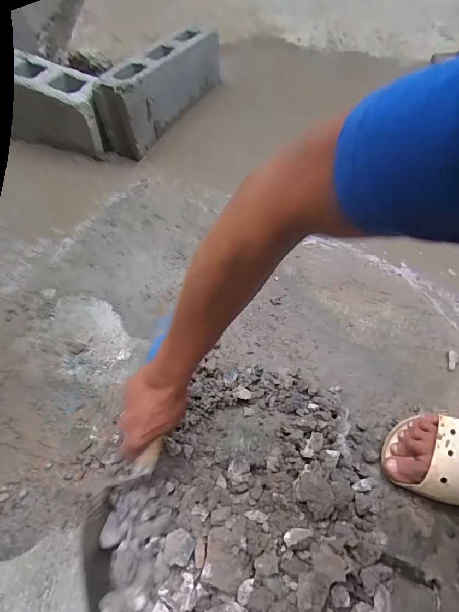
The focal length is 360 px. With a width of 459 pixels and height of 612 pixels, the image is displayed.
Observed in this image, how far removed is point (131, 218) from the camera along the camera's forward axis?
2.641 ft

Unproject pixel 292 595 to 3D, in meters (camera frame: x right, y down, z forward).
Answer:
(0.068, 0.314, 0.389)

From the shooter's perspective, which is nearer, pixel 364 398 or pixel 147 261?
pixel 364 398

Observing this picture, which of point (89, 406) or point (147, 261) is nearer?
point (89, 406)

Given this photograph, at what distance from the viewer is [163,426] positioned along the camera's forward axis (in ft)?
1.356

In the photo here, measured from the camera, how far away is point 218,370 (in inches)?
22.87

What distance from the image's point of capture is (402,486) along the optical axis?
18.82 inches

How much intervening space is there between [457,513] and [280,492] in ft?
0.750

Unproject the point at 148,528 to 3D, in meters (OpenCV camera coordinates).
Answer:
(-0.099, 0.272, 0.439)

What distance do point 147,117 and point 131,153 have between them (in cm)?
9.3

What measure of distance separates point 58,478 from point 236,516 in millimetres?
264

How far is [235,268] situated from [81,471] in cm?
41.4

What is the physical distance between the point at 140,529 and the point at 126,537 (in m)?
0.017

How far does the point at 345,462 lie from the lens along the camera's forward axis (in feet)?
1.602

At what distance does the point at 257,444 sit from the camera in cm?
52.6

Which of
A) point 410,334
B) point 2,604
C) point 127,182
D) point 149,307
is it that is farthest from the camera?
point 127,182

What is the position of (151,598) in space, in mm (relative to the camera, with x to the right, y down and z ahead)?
(-90, 336, 413)

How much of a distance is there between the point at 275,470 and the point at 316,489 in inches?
2.75

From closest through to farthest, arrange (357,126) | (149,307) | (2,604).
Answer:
(357,126)
(2,604)
(149,307)

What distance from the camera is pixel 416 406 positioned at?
0.537 m

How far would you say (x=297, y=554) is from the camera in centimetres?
41.3

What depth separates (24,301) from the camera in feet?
2.250

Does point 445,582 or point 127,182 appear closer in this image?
point 445,582
